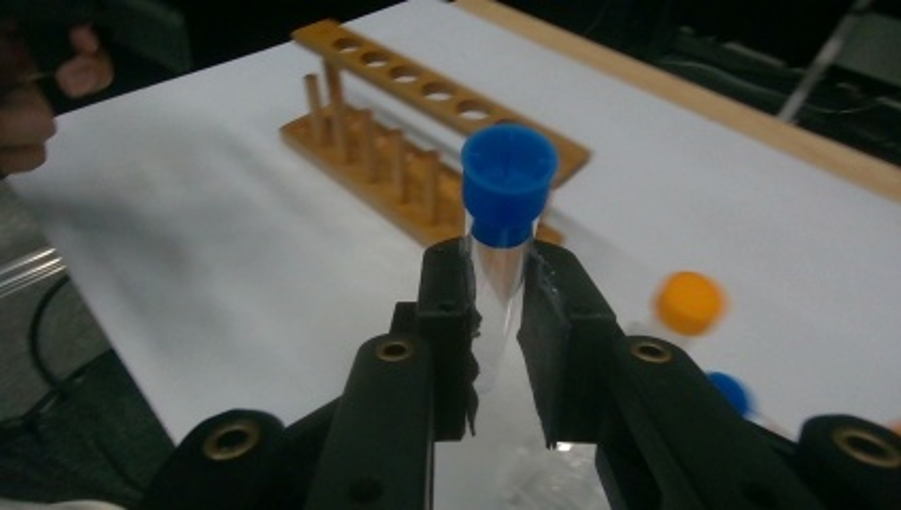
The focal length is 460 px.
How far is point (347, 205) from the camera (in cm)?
34.9
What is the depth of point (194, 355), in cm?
26.1
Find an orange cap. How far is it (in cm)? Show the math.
Location: (693, 298)
Edges: (667, 324), (711, 281)
Size in the image = √((711 - 667)² + (324 - 281)²) = 62 px
True size ≈ 2.1 cm
Distance from the camera = focal length · true size / size in the image = 460 · 2.1 / 62 = 15.6 cm
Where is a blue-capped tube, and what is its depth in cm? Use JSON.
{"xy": [508, 154], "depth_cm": 6.7}
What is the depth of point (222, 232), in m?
0.33
